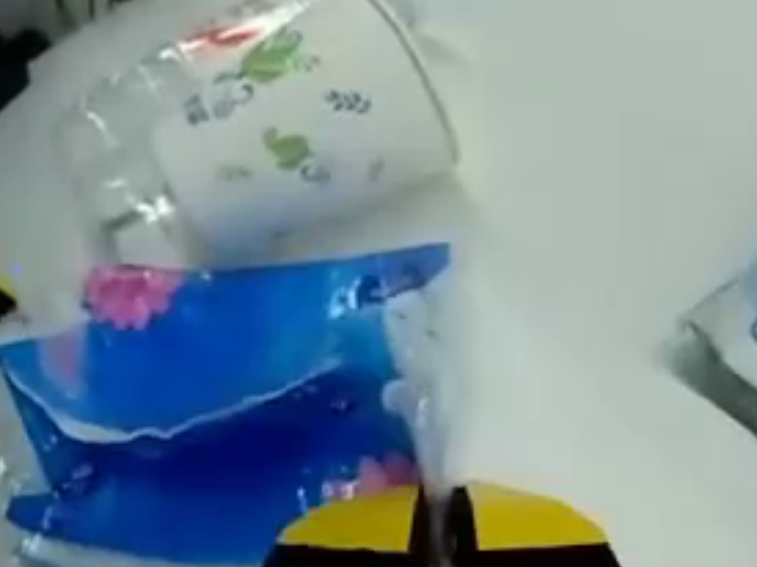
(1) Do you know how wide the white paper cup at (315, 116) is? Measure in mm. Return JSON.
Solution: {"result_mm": 81}
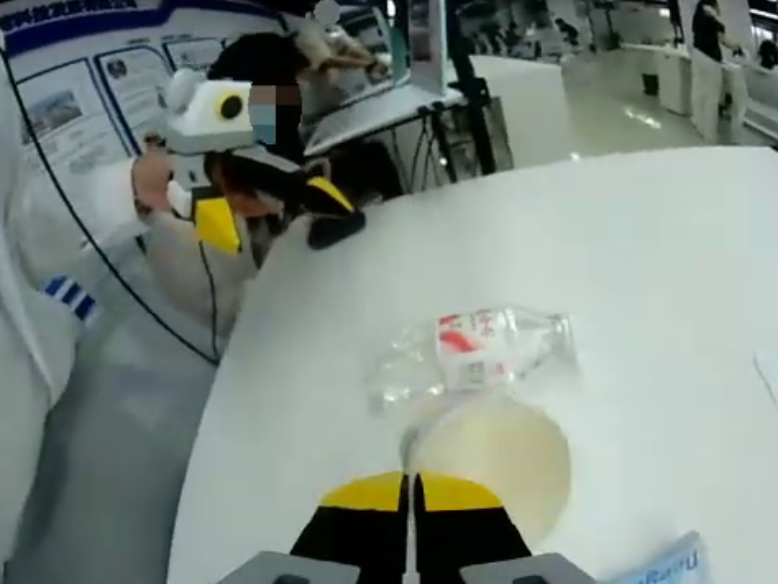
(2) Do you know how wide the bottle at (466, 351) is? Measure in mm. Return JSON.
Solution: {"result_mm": 57}
